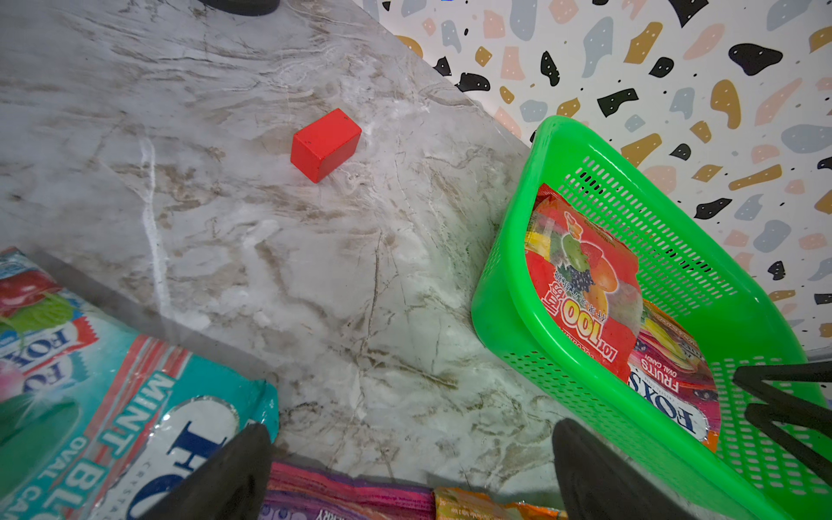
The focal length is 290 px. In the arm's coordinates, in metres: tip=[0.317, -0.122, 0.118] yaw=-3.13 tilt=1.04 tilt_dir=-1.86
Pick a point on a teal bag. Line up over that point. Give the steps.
Teal bag: pixel (113, 406)
Going straight down, the gripper lands at: (332, 438)
Gap right in the image ≈ -0.103 m
Gap up in the image ≈ 0.011 m
Image right, in the arm's axes = (cos(yaw), sin(yaw)) = (cos(-3.13), sin(-3.13)) = (-1.000, -0.012)
Image up, in the arm's axes = (-sin(yaw), cos(yaw)) = (0.012, -1.000)
Move = gap right × image right + gap up × image up = -0.103 × (-1.000, -0.012) + 0.011 × (0.012, -1.000) = (0.103, -0.010) m
New position = tip + move = (0.317, -0.122) + (0.103, -0.010) = (0.420, -0.132) m
Distance to move = √(0.103² + (-0.010)²) = 0.103 m
Lined up before the move (within 0.02 m)? 0.103 ≥ 0.02, so no
